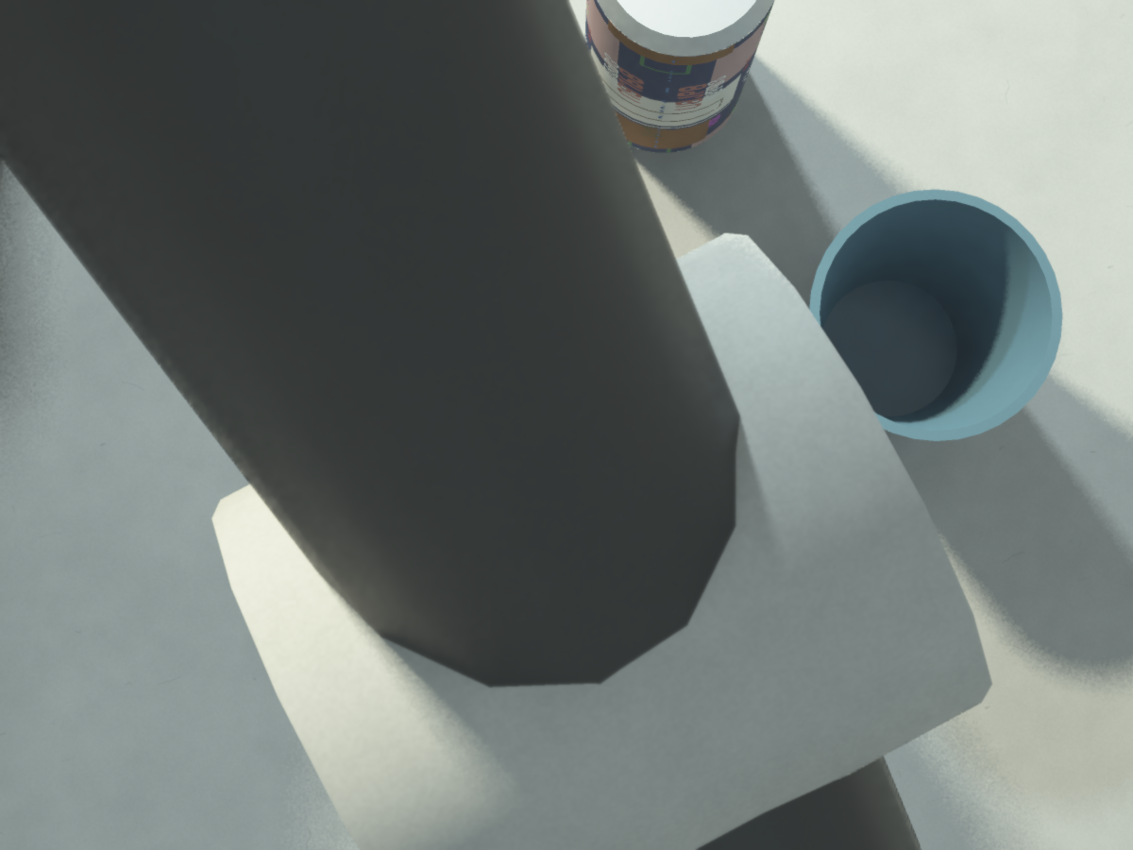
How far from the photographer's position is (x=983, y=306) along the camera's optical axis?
0.642 m

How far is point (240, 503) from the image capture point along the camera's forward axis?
277 millimetres

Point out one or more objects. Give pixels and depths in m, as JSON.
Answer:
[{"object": "cup", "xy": [939, 312], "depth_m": 0.674}]

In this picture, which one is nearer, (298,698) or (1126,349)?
(298,698)

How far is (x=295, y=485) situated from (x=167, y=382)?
1.517ft

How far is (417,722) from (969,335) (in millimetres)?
438

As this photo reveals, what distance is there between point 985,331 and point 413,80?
48.5 cm

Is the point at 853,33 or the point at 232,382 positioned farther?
the point at 853,33

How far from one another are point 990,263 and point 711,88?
4.01 inches

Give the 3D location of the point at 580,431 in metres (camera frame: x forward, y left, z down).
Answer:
(0.222, -0.001, 0.001)

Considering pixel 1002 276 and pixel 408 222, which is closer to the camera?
pixel 408 222

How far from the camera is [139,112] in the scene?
0.176 meters

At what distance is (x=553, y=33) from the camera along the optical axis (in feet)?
0.657

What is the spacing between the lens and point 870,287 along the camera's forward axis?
0.675 m

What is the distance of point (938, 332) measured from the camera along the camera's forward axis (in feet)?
2.210

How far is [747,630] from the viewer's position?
0.841 feet

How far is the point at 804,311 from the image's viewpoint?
0.867 ft

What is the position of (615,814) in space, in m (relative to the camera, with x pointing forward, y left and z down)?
(0.261, -0.006, 0.050)
